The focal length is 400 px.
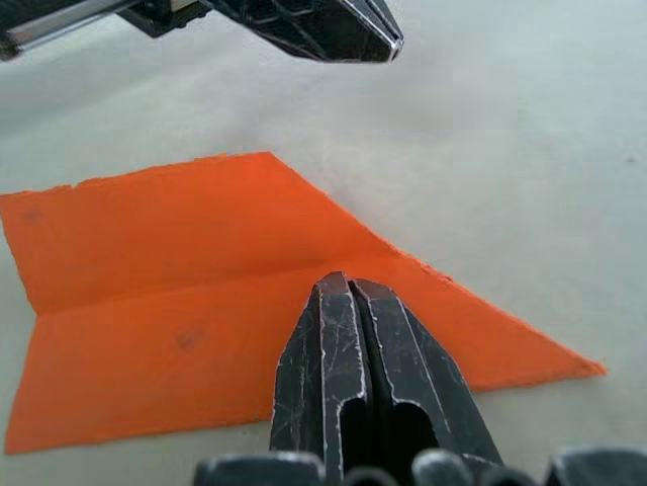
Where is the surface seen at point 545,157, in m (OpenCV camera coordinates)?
(0.073, -0.027, 0.129)

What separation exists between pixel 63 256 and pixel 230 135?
0.077 meters

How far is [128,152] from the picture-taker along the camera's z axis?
168 mm

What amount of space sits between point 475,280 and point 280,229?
5.6 centimetres

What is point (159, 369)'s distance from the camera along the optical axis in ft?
0.323

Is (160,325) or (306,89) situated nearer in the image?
(160,325)

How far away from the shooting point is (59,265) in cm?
11.5

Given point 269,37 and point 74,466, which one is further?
point 269,37

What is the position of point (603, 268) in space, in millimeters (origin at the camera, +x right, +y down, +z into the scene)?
(73, 7, 102)

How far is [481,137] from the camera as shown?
0.138 metres

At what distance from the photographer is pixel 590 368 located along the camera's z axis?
8.7 cm

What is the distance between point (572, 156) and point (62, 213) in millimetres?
160

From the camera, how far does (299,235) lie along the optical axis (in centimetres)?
11.3

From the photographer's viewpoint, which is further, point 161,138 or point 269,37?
point 161,138

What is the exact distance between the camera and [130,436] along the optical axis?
9.0 cm

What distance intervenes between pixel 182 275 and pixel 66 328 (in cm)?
3.6

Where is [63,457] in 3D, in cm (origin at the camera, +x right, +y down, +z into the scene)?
(-6.0, 5.0, 8.9)

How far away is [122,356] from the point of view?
10.2cm

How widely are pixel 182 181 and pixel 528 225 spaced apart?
104mm

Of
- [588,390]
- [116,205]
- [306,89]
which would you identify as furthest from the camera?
[306,89]

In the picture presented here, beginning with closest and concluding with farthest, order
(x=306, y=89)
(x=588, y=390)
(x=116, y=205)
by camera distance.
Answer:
(x=588, y=390), (x=116, y=205), (x=306, y=89)

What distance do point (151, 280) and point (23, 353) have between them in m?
0.040

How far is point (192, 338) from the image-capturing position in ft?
0.336
